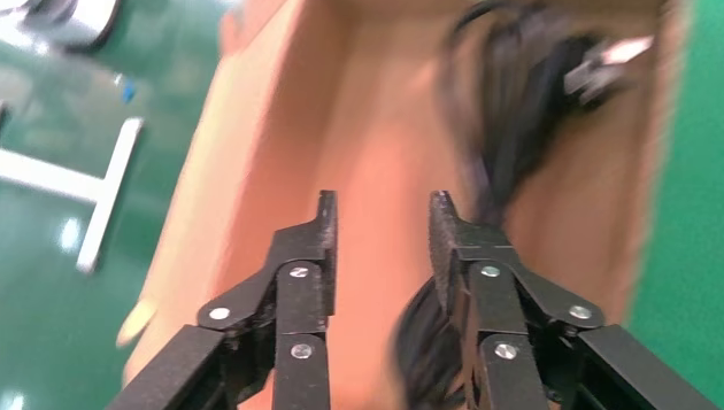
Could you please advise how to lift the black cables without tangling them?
Grip the bundle and lift slowly.
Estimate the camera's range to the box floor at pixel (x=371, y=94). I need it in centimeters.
34.0 centimeters
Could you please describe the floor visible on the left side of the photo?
The floor on the left is green and shiny, with a white T-shaped marking on it.
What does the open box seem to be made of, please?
The box seems to be made of brown cardboard.
